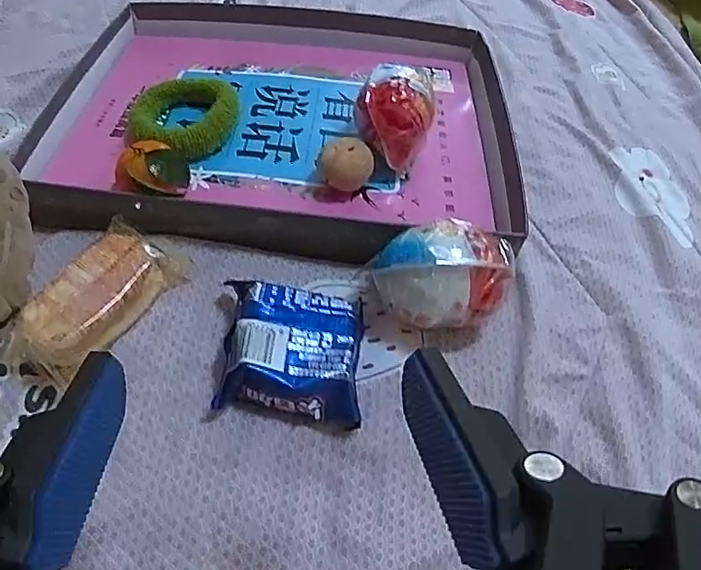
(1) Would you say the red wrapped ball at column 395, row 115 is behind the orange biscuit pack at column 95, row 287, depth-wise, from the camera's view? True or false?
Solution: true
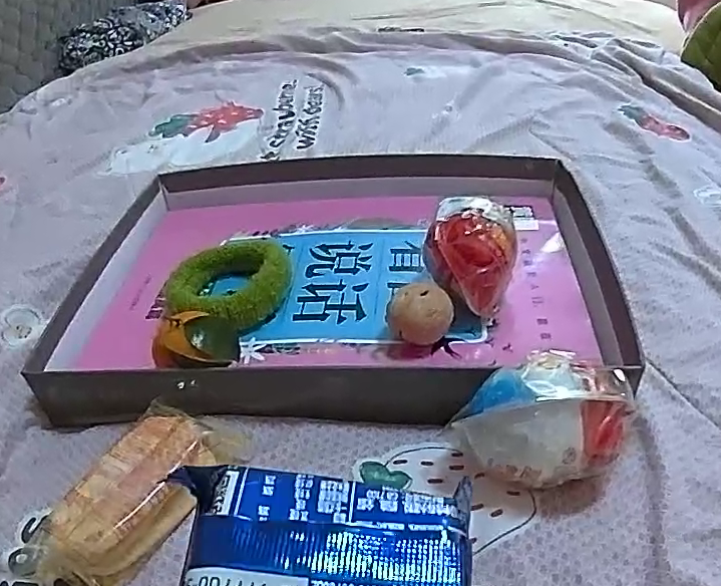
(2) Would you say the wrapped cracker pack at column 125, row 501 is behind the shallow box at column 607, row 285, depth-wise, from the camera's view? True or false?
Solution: false
